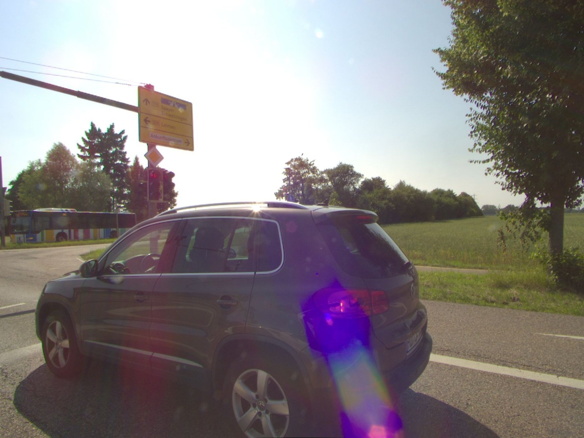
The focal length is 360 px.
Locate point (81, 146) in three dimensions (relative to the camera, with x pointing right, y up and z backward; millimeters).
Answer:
(-35219, 11682, -60765)

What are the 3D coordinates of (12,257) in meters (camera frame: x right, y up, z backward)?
(-13.82, -1.84, -17.85)

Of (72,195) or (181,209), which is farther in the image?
(72,195)

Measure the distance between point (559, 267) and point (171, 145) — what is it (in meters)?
13.4

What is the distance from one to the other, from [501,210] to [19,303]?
421 inches

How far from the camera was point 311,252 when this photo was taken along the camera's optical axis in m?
2.34

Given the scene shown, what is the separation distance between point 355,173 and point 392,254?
1951 inches

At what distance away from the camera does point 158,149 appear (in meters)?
14.3

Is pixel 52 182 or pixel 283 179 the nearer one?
pixel 52 182

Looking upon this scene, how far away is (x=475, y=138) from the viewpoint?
8898mm

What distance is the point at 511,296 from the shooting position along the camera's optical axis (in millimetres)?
7233

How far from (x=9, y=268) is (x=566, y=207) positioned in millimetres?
17205

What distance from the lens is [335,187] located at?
48097 millimetres

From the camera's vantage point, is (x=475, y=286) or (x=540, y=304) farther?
(x=475, y=286)

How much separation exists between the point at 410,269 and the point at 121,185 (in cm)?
6634

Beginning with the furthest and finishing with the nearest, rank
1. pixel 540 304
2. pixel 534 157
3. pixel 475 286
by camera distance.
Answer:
pixel 475 286
pixel 534 157
pixel 540 304

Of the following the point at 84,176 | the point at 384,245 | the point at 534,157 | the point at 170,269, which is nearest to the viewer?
the point at 384,245

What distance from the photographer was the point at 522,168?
8061mm

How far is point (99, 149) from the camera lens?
61.7 meters

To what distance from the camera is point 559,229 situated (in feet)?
26.2

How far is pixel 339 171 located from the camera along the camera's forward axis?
4784 cm

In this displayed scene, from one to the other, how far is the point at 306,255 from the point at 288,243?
167mm

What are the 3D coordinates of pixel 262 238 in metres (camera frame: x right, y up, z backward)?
(-0.21, -0.14, -2.60)
